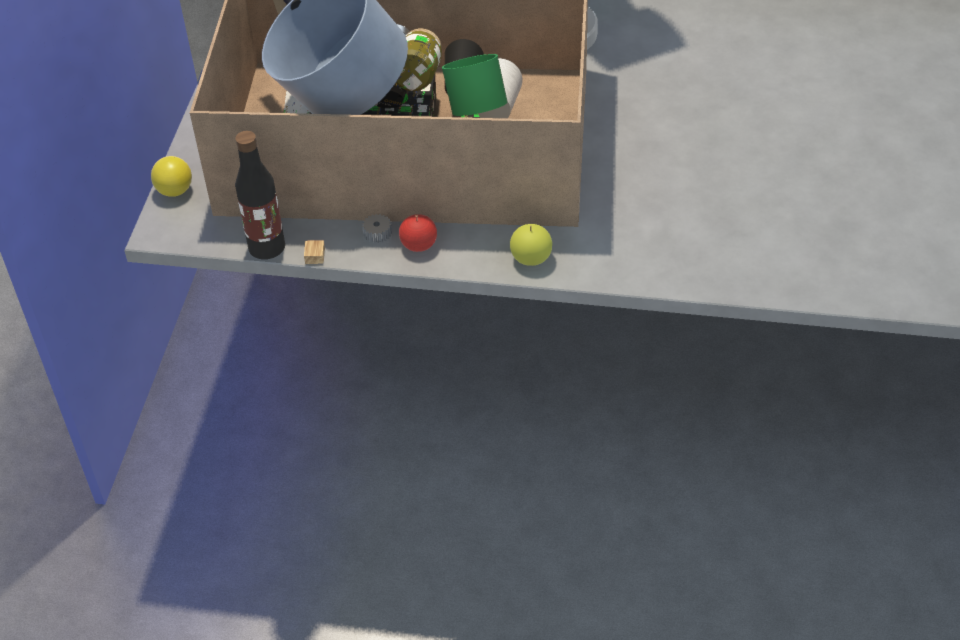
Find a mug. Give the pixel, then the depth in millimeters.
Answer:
(474, 85), 2380 millimeters

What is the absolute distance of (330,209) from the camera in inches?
98.02

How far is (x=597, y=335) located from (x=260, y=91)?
96.0 centimetres

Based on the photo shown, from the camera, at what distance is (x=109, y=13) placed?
9.260 ft

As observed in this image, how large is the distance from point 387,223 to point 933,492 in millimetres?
1255

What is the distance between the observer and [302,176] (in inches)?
96.06

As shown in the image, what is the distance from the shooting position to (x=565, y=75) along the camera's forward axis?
2728mm

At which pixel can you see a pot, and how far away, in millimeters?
[321,39], 2485 millimeters

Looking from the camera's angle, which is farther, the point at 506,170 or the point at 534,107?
the point at 534,107

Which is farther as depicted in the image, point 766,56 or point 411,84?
point 766,56

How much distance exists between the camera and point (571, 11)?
2644mm

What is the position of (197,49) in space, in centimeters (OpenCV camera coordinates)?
(-73.7, -70.6, 400.4)

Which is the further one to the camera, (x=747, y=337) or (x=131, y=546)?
(x=747, y=337)

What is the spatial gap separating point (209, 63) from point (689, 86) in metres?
0.84

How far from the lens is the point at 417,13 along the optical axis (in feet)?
8.77

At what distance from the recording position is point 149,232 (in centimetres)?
250.1

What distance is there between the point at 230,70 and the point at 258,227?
1.124 ft

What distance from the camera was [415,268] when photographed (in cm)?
242.5

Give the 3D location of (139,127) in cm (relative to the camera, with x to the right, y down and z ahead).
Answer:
(-67.2, -38.0, 302.7)
